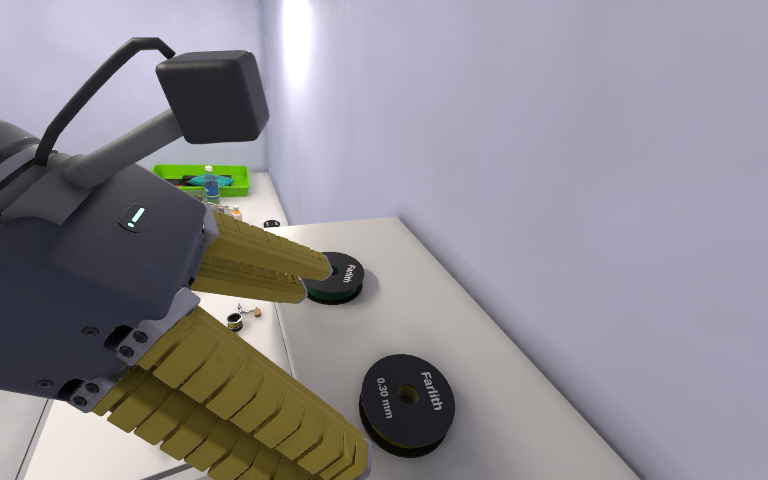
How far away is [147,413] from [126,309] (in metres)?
0.044

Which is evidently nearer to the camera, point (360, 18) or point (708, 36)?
point (708, 36)

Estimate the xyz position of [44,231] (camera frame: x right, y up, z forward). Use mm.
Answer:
(-104, 3, 95)

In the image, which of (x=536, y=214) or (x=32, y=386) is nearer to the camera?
(x=32, y=386)

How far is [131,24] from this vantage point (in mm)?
1503

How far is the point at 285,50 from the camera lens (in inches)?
50.44

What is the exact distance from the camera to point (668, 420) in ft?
0.775

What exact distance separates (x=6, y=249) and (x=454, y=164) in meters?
0.406

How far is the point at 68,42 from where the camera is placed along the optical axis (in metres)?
1.449

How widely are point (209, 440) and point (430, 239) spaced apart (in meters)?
0.405

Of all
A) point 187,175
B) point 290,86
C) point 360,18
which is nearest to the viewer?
point 360,18

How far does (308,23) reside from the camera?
95.4 centimetres

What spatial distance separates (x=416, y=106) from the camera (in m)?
0.488

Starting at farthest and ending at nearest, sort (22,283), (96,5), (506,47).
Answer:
(96,5), (506,47), (22,283)

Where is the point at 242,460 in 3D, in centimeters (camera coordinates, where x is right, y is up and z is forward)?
(-5.7, -8.9, 12.6)

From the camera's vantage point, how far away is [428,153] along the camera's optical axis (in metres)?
0.473

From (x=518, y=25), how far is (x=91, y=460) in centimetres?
111.8

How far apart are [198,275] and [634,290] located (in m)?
0.314

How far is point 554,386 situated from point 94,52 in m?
2.229

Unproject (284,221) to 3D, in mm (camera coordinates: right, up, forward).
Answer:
(-528, 98, 1655)

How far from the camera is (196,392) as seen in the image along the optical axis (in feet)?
0.370

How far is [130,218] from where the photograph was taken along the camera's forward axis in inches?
4.85
